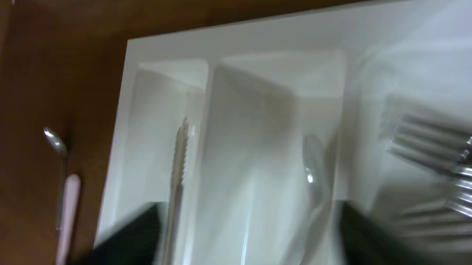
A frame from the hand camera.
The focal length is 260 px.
Q1. Report the distance the metal spoon at <58, 145> lies ahead of the fingertips along the gripper's heading. I need it in m. Leave out the unit.
A1. 0.218

Q2. Determine the left-right offset of the metal spoon at <58, 145> from the fingertips. I need it in m.
A2. 0.258 left

Q3. Is the white utensil handle at <72, 183> on the left or right of the gripper as seen in the photo?
A3. left

Q4. I need the approach-axis distance from the fingertips to the white utensil handle at <72, 183>. I need it in m. Leave out the unit.
A4. 0.175

